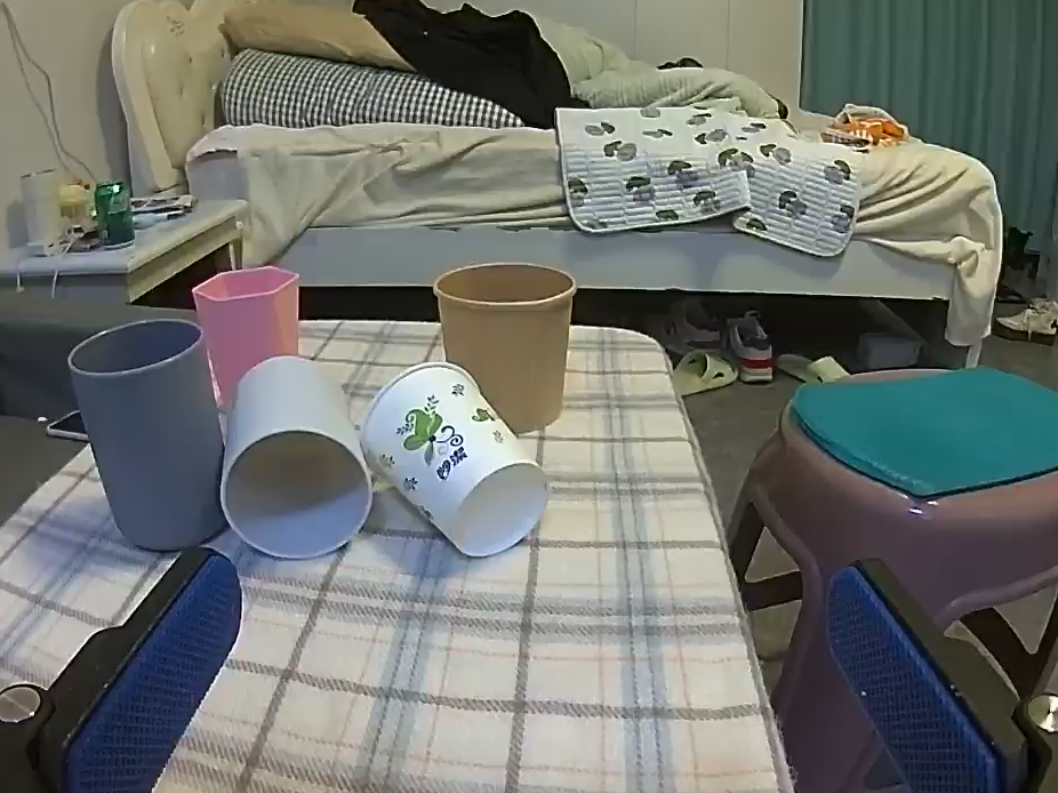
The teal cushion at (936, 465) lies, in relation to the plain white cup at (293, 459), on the right side of it in the image.
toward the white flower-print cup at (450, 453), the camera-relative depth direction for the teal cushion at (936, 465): closer
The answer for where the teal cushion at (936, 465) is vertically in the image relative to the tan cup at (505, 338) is down.
